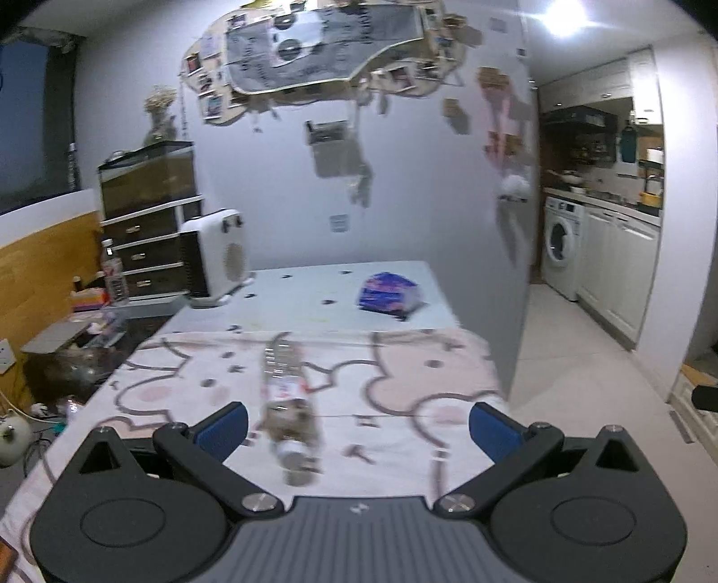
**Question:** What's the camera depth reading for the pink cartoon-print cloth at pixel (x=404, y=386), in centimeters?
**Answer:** 48.6

